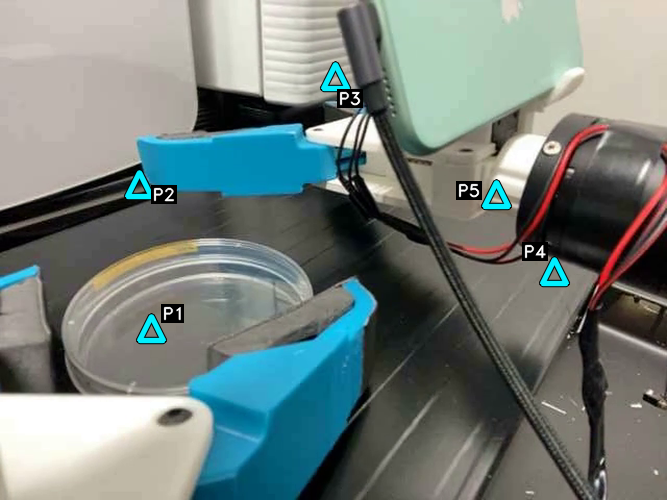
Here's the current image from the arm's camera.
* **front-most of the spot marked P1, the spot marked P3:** the spot marked P1
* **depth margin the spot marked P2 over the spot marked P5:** 13.9 cm
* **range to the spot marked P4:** 24.0 cm
